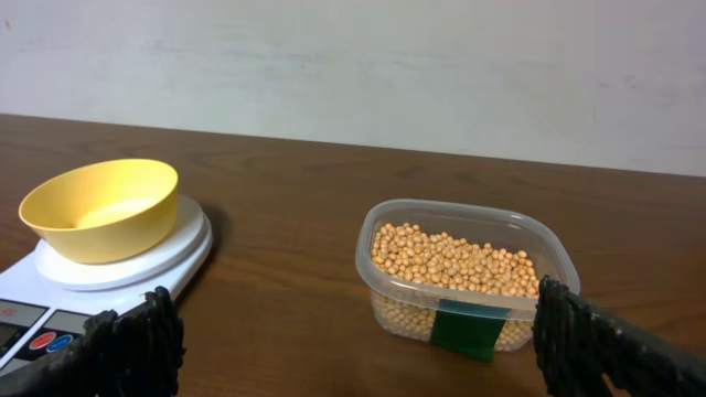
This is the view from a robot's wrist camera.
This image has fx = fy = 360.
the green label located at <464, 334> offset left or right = right: 83mm
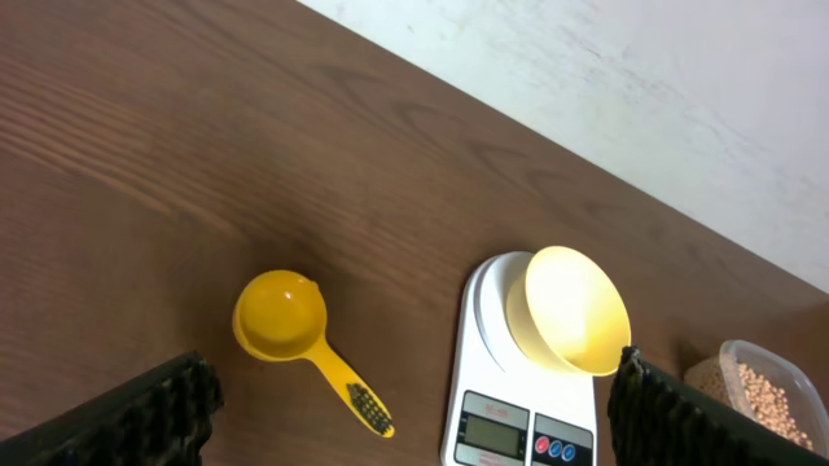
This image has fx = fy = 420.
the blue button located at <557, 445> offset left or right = right: 122mm
